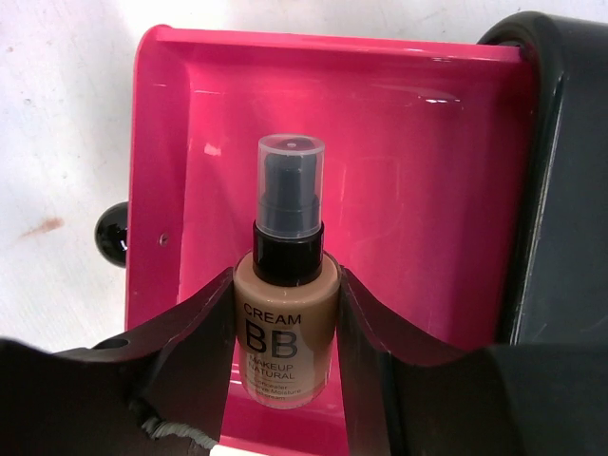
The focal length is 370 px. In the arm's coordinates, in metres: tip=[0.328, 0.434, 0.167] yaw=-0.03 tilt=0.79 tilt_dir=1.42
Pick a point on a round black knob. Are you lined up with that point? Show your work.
Round black knob: at (110, 233)
Spot straight below the gripper: (288, 275)
Error right in the image: about -0.077 m
Error up in the image: about 0.016 m
Image right, in the arm's axes = (cos(yaw), sin(yaw)) = (cos(-0.03), sin(-0.03)) = (1.000, -0.030)
Image up, in the arm's axes = (-sin(yaw), cos(yaw)) = (0.030, 1.000)
Move = error right * image right + error up * image up = -0.077 * (1.000, -0.030) + 0.016 * (0.030, 1.000) = (-0.077, 0.018) m
New position = tip + move = (0.328, 0.434) + (-0.077, 0.018) = (0.251, 0.452) m
Distance to move = sqrt((-0.077)^2 + 0.018^2) = 0.079 m
Lined up (within 0.02 m)? 0.079 >= 0.02, so no
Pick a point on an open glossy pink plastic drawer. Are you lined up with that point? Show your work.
Open glossy pink plastic drawer: at (418, 190)
Spot straight below the gripper: (288, 275)
Error right in the image: about 0.058 m
Error up in the image: about 0.035 m
Image right, in the arm's axes = (cos(yaw), sin(yaw)) = (cos(-0.03), sin(-0.03)) = (1.000, -0.030)
Image up, in the arm's axes = (-sin(yaw), cos(yaw)) = (0.030, 1.000)
Move = error right * image right + error up * image up = 0.058 * (1.000, -0.030) + 0.035 * (0.030, 1.000) = (0.059, 0.033) m
New position = tip + move = (0.328, 0.434) + (0.059, 0.033) = (0.387, 0.467) m
Distance to move = sqrt(0.059^2 + 0.033^2) = 0.068 m
Lined up (within 0.02 m)? 0.068 >= 0.02, so no
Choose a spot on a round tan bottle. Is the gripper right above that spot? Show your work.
Round tan bottle: at (285, 328)
Spot straight below the gripper: (288, 275)
Error right in the image: about -0.004 m
Error up in the image: about -0.008 m
Image right, in the arm's axes = (cos(yaw), sin(yaw)) = (cos(-0.03), sin(-0.03)) = (1.000, -0.030)
Image up, in the arm's axes = (-sin(yaw), cos(yaw)) = (0.030, 1.000)
Move = error right * image right + error up * image up = -0.004 * (1.000, -0.030) + (-0.008) * (0.030, 1.000) = (-0.004, -0.008) m
New position = tip + move = (0.328, 0.434) + (-0.004, -0.008) = (0.324, 0.426) m
Distance to move = sqrt((-0.004)^2 + (-0.008)^2) = 0.009 m
Lined up (within 0.02 m)? 0.009 < 0.02, so yes
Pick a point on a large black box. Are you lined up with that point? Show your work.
Large black box: at (560, 171)
Spot straight below the gripper: (288, 275)
Error right in the image: about 0.079 m
Error up in the image: about 0.039 m
Image right, in the arm's axes = (cos(yaw), sin(yaw)) = (cos(-0.03), sin(-0.03)) = (1.000, -0.030)
Image up, in the arm's axes = (-sin(yaw), cos(yaw)) = (0.030, 1.000)
Move = error right * image right + error up * image up = 0.079 * (1.000, -0.030) + 0.039 * (0.030, 1.000) = (0.080, 0.037) m
New position = tip + move = (0.328, 0.434) + (0.080, 0.037) = (0.408, 0.471) m
Distance to move = sqrt(0.080^2 + 0.037^2) = 0.088 m
Lined up (within 0.02 m)? 0.088 >= 0.02, so no
